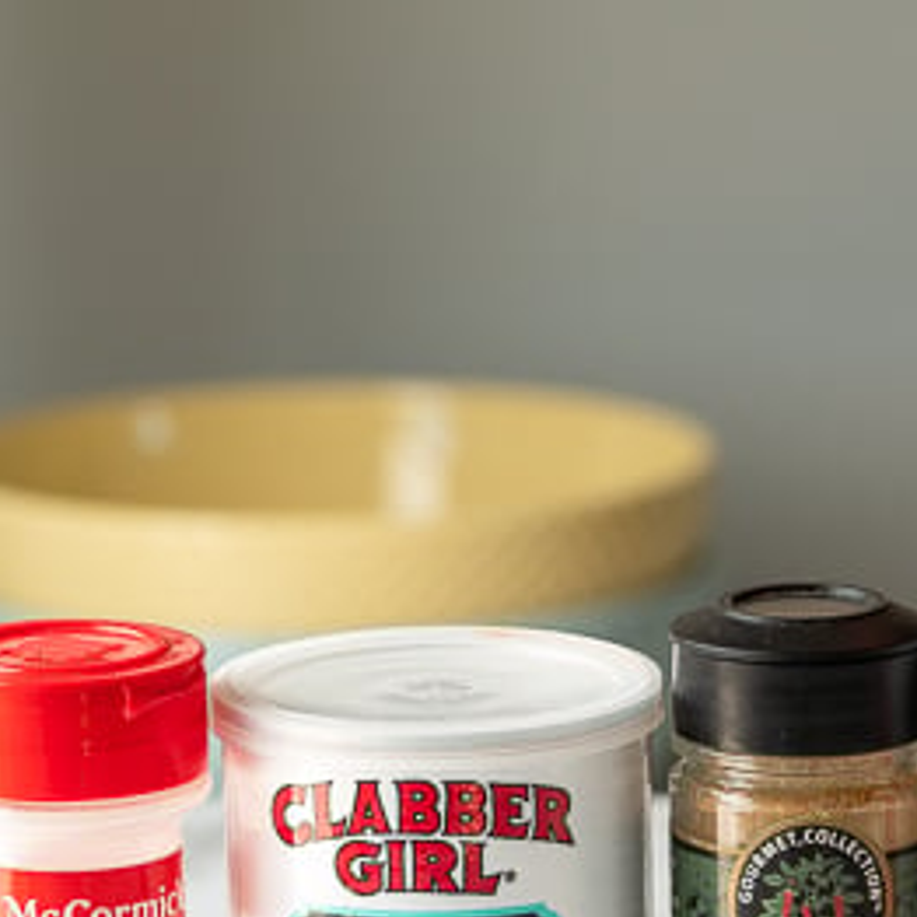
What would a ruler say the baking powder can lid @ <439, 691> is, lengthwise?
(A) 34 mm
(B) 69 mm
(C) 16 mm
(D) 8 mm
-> (B)
